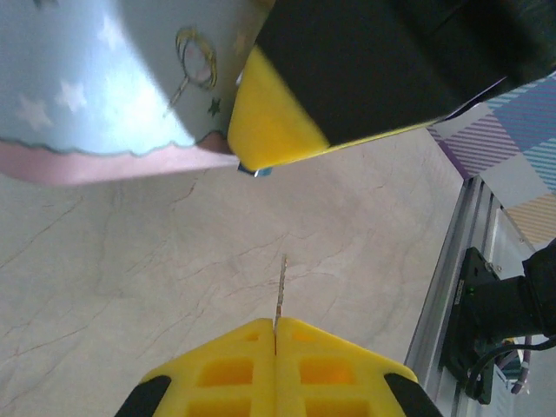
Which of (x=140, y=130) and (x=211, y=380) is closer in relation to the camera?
(x=211, y=380)

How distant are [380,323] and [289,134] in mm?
262

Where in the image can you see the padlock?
(256, 171)

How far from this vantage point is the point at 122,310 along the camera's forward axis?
0.626ft

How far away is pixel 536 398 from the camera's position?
0.418 meters

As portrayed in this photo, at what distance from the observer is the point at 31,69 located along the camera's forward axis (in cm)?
7.2

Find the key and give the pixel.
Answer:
(281,282)

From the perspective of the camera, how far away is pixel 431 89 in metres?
0.081

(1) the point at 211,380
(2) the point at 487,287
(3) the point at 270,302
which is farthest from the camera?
(2) the point at 487,287

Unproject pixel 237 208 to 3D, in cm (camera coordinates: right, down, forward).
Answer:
(-2.8, -0.1, 26.8)

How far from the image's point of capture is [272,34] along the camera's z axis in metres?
0.089

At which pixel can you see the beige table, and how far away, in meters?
[130,261], 0.205 meters

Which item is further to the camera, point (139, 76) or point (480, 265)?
point (480, 265)

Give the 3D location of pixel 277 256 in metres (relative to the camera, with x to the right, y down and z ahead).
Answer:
(0.004, 0.037, 0.272)

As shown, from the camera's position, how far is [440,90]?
0.081 m

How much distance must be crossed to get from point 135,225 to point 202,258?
49 millimetres

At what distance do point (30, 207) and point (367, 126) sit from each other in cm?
18.5

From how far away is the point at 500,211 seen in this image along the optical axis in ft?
1.998

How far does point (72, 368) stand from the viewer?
0.549 ft

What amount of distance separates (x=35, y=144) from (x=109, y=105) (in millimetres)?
20

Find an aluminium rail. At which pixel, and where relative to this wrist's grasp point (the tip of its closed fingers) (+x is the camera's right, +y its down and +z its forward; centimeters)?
(452,261), offset (22.9, 3.1, 34.2)
